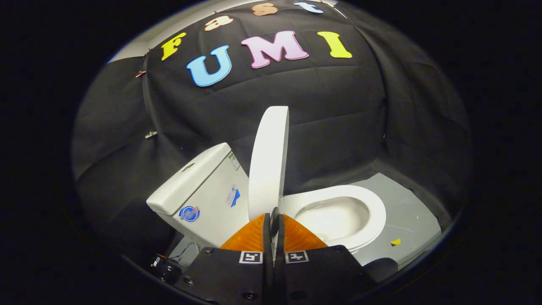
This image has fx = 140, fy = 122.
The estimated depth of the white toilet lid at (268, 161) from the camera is 144 millimeters.
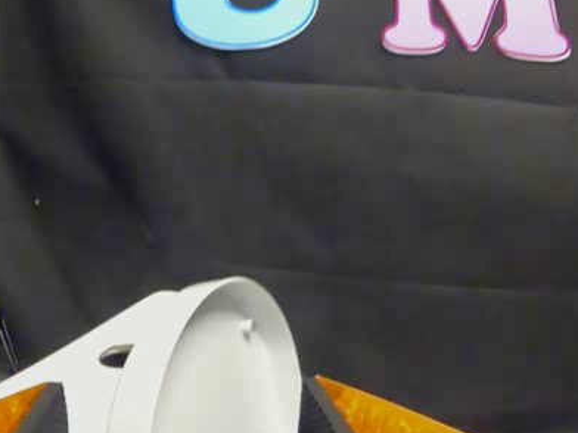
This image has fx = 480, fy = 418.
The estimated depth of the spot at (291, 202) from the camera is 868 millimeters.
